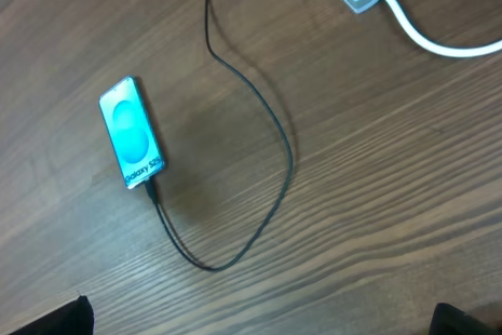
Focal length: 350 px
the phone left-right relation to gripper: left
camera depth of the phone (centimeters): 48
